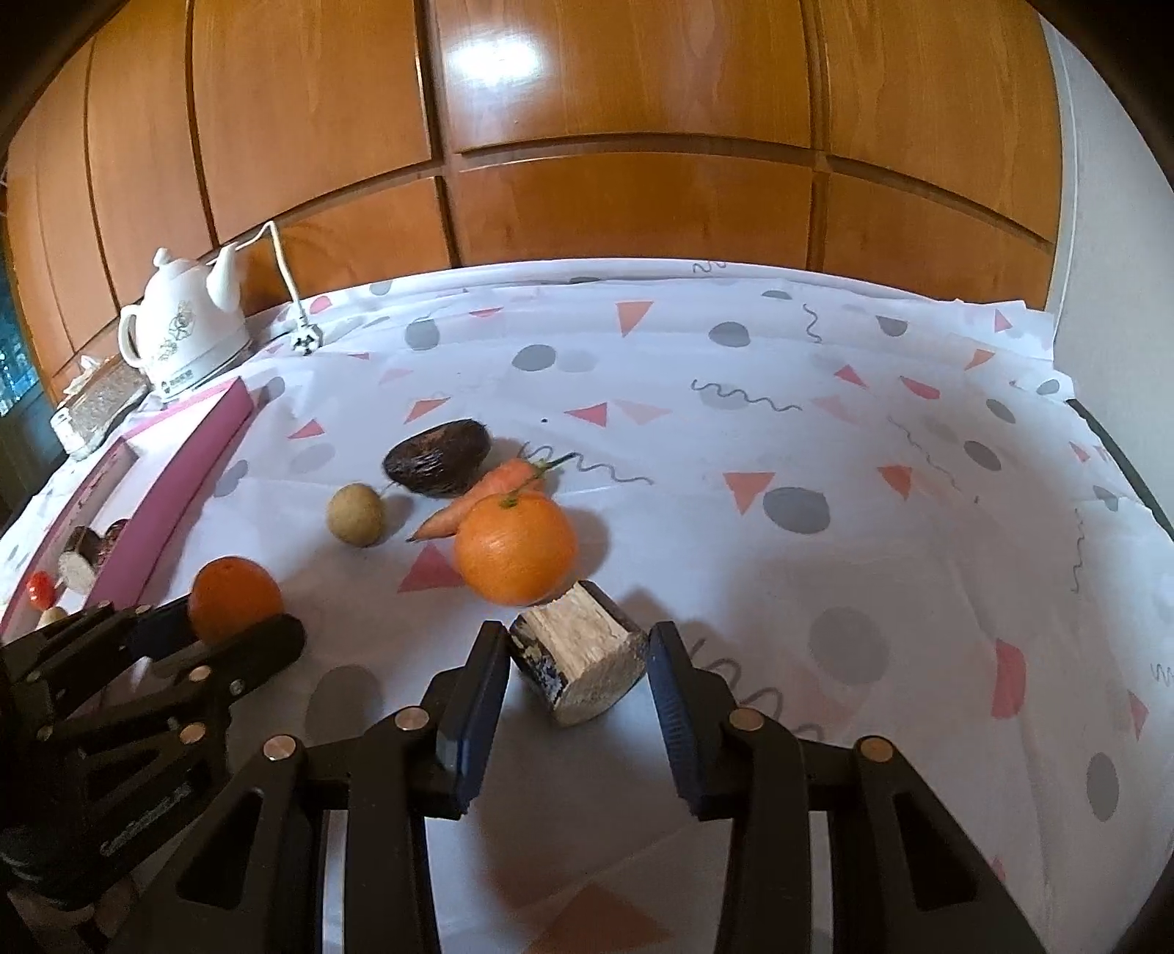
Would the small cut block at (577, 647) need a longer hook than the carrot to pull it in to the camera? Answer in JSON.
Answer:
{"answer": "no"}
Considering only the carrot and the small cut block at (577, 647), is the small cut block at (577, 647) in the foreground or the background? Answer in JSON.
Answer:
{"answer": "the foreground"}
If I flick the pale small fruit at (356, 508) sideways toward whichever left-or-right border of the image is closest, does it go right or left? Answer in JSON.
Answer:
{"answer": "left"}
